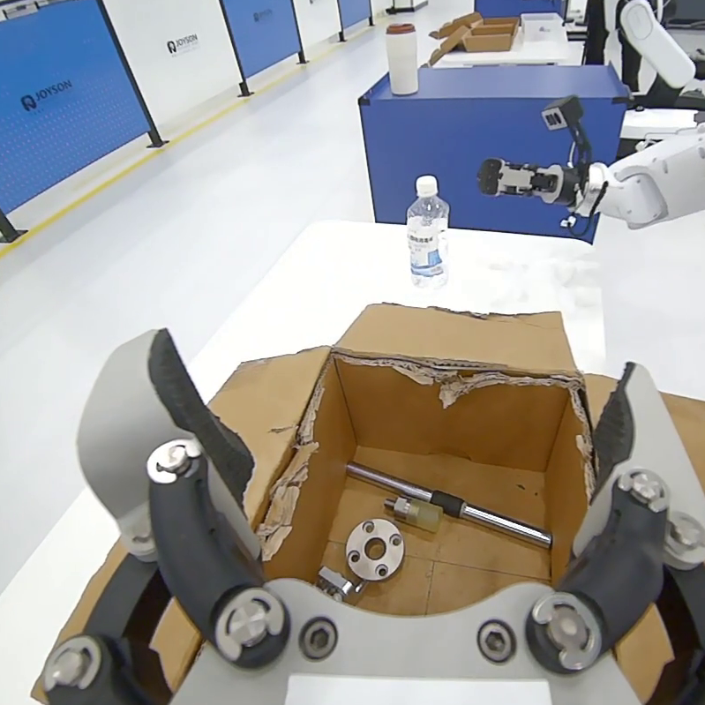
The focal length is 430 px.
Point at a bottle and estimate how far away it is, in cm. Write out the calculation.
Position in the image: (429, 218)
Edges: (427, 176), (427, 286)
Span in pixels = 286 − 176 = 110 px
Physical span ≈ 17.9 cm
Distance = focal length × physical span ÷ span in pixels = 430 × 17.9 ÷ 110 = 70.0 cm
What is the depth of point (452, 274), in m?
0.756
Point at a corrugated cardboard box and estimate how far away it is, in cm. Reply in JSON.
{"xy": [479, 408], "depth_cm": 40.7}
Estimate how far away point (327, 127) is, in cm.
325.6
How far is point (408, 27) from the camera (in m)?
0.997
